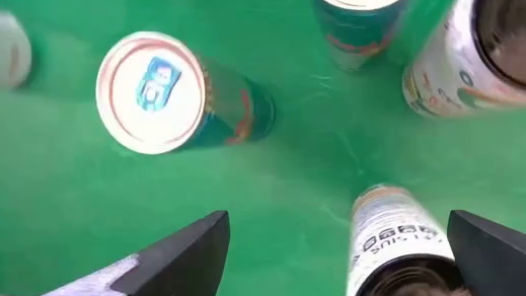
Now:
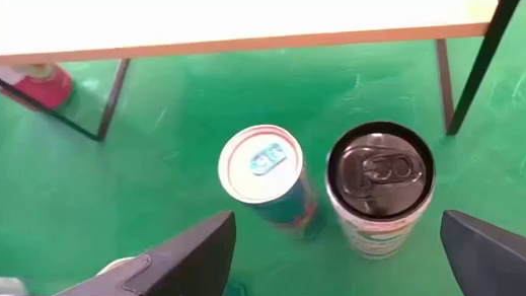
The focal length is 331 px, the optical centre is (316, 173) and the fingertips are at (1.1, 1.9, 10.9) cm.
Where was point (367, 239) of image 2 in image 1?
[459, 101]
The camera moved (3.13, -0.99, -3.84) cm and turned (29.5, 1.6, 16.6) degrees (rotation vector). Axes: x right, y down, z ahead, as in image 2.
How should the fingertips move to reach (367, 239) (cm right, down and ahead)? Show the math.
Match in image 1: (459, 101)
Lens distortion: small
With the camera's turn undone = (459, 101) rotated by (-29.5, -1.6, -16.6) degrees = (446, 236)
Disparity in x = 446 - 367 = 79 px
Pixels from centre = 446 - 316 = 130 px
Depth = (focal length · move right - pixels from centre · move ahead) / disparity = (331 · 3.13 - 130 · (-3.84)) / 79 = (1036.03 - (-499.2)) / 79 = 1535.23 / 79 = 19.4 cm
Right of the camera = (x - centre x) · depth / focal length = (367 - 316) · 19.4 / 331 = 3.0 cm
Down from the camera = (y - centre y) · depth / focal length = (239 - 173) · 19.4 / 331 = 3.9 cm
From the fingertips = (right, down, depth) - fingertips = (3.0, 3.9, 19.4) - (1.1, 1.9, 10.9) = (1.9, 2.0, 8.5) cm
Would closing now pinch that exact spot? no
